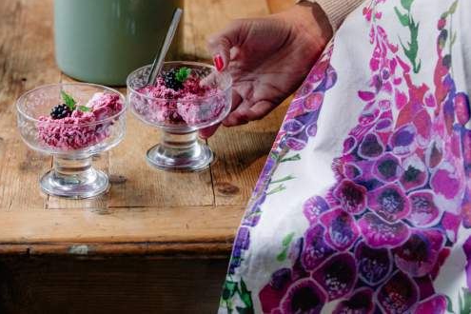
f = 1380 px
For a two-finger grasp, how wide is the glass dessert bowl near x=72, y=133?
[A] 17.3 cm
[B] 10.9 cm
B
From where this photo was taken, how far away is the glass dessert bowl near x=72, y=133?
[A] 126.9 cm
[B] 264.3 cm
A
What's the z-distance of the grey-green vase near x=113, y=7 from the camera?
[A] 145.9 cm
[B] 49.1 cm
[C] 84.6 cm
A
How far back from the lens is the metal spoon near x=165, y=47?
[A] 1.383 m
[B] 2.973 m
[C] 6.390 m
A
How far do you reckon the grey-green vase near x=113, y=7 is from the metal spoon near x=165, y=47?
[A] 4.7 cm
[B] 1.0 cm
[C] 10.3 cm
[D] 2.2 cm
C
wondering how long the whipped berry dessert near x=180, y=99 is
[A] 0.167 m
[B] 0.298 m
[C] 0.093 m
C
